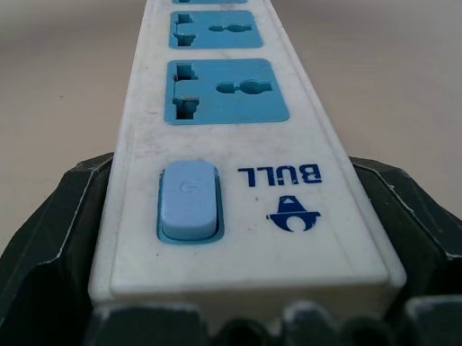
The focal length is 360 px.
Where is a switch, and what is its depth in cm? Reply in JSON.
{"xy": [189, 210], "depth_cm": 6.6}
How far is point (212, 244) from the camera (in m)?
0.064
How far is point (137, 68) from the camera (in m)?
0.112
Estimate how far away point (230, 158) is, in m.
0.079
